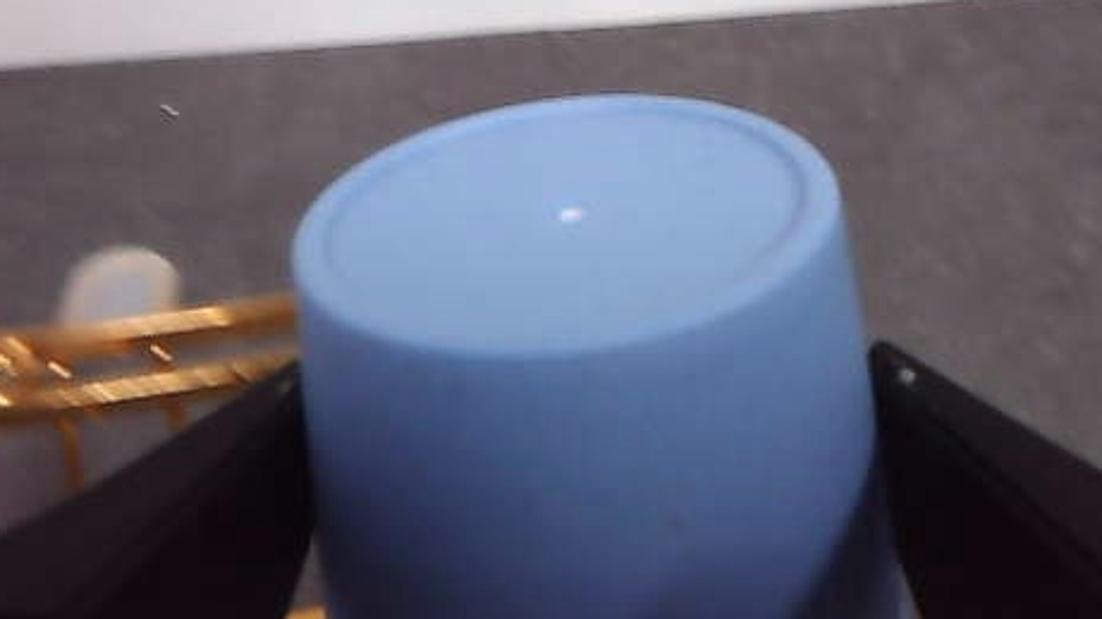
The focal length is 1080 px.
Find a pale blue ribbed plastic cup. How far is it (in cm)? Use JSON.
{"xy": [589, 407], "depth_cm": 9.2}
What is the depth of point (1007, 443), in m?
0.103
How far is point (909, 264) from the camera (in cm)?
47.0
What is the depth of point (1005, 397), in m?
0.411
